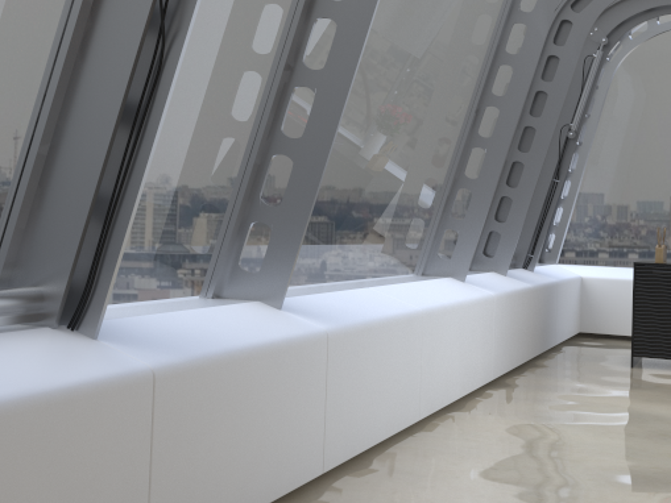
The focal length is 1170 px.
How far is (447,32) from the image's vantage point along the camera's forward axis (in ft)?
22.7

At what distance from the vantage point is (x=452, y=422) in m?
6.65

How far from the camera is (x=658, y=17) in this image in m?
11.5

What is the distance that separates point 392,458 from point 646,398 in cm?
313

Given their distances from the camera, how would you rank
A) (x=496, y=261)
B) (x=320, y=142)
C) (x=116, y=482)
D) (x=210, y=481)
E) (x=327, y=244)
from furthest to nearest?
1. (x=496, y=261)
2. (x=327, y=244)
3. (x=320, y=142)
4. (x=210, y=481)
5. (x=116, y=482)

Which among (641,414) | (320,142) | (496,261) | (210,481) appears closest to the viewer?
(210,481)

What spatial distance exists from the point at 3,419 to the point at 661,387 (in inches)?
268

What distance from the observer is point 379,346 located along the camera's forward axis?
5510 millimetres

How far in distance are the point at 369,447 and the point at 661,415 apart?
2.62 meters

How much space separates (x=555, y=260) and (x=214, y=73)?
29.7ft

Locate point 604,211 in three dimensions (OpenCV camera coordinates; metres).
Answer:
(2.82, -0.44, 12.73)

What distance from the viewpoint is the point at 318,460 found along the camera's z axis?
4.76 metres

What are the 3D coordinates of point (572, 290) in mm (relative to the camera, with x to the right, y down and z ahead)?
(2308, 369, 11858)

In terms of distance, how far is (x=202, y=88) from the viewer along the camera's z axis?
13.8ft

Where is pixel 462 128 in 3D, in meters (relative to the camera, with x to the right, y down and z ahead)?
(0.85, -0.84, 8.01)

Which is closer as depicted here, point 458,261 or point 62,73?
point 62,73

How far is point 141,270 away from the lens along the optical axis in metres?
4.26

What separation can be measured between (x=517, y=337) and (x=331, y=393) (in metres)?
4.33

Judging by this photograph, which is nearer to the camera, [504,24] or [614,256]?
[504,24]

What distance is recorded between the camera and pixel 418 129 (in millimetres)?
7039

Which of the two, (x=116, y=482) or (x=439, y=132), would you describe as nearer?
(x=116, y=482)

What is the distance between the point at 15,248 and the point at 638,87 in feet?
32.4

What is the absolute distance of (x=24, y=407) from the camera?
8.91 ft
